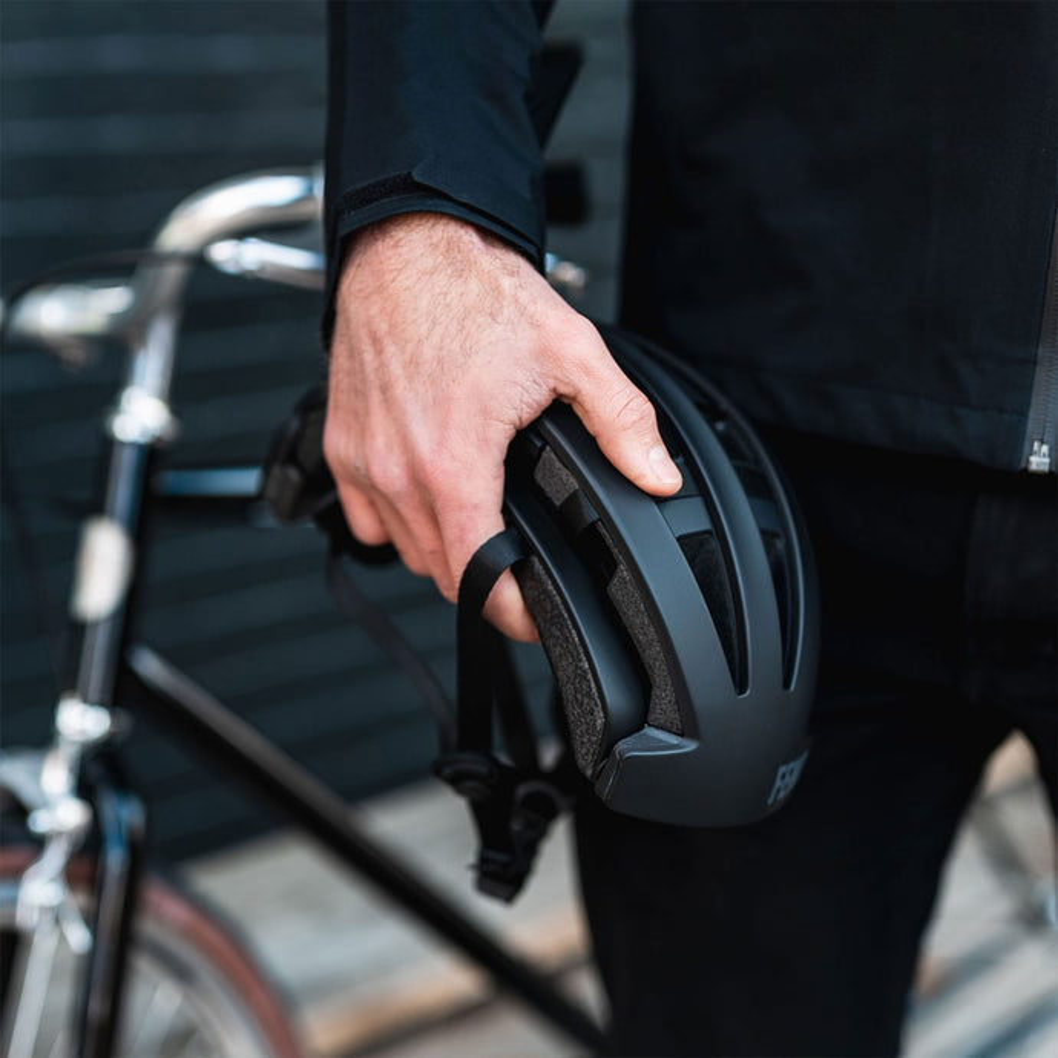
What's the real length of the strap buckle located at (502, 818), longest dimension?

About 6.2 cm.

Find the distance between the strap buckle located at (502, 818) and the camera.

About 89.4 cm.

Say the depth of the black bicycle helmet located at (614, 618).

About 80.1 cm.

Any idea how wide the black bicycle helmet located at (614, 618) is?

About 21.0 cm.

The strap buckle located at (502, 818) to the black bicycle helmet located at (614, 618), how far?

About 13.7 cm.

